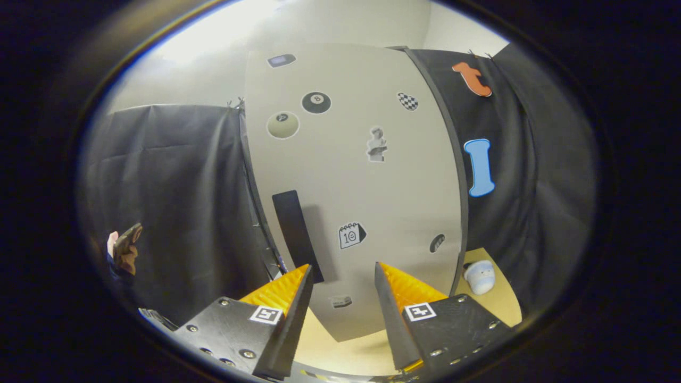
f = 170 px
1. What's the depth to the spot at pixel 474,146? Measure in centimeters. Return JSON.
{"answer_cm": 61.1}
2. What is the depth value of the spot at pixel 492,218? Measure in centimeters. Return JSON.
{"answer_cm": 66.0}
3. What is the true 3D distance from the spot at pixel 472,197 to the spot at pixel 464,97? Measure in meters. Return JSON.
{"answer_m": 0.571}
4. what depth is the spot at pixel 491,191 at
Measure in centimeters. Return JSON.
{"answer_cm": 63.3}
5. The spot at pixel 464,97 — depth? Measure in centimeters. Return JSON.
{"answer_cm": 54.9}
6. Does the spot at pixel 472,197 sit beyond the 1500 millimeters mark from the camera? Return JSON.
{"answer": false}
